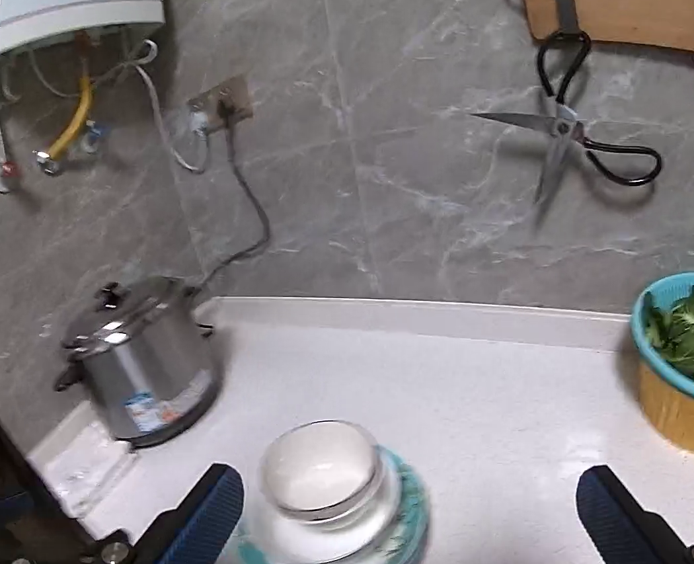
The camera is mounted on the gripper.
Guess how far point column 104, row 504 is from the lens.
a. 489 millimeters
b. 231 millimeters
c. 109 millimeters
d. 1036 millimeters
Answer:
a.
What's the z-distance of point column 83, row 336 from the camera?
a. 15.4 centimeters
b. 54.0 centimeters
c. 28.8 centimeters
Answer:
b.
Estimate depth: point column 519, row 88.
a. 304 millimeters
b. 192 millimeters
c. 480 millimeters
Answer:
c.
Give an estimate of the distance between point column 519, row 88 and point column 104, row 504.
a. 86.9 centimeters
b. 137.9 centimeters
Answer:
a.
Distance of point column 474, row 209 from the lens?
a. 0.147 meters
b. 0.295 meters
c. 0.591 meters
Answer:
c.
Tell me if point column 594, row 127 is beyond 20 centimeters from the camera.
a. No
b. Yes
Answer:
b.
